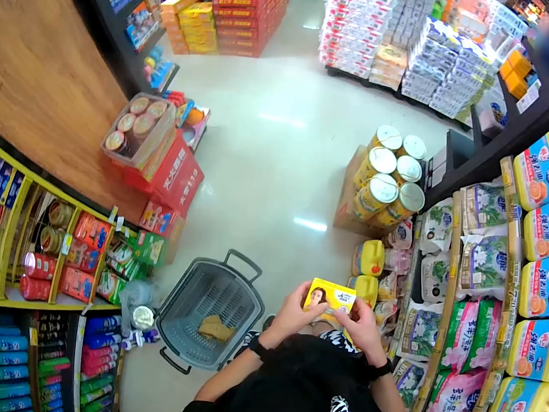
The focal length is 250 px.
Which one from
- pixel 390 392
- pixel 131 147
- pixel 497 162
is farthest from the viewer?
pixel 131 147

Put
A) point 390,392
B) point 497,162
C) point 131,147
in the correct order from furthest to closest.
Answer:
point 131,147
point 497,162
point 390,392

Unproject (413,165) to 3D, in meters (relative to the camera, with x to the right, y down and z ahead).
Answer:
(0.685, -0.201, 1.078)

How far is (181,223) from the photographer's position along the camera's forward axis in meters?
1.496

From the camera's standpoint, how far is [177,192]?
1309 millimetres

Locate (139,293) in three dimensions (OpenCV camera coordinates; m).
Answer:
(-0.788, 0.501, 1.221)

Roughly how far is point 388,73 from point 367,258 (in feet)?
4.711

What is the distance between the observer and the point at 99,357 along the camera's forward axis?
918 millimetres

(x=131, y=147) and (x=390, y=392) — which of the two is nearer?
(x=390, y=392)

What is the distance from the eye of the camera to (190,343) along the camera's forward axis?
1.030 metres

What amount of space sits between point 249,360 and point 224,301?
2.911ft

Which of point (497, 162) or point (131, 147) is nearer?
point (497, 162)

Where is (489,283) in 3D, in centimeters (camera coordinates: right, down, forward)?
(67.9, 24.6, 53.8)

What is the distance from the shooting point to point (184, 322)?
44.67 inches

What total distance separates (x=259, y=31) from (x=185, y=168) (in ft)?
4.588

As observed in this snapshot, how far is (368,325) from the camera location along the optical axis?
1.362ft

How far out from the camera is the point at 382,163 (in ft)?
3.472

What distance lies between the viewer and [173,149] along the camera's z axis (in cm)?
114.5

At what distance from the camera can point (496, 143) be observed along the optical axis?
57.4 centimetres

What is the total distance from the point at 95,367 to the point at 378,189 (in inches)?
68.54

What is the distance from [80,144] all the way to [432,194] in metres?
1.555

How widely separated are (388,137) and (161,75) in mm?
1164
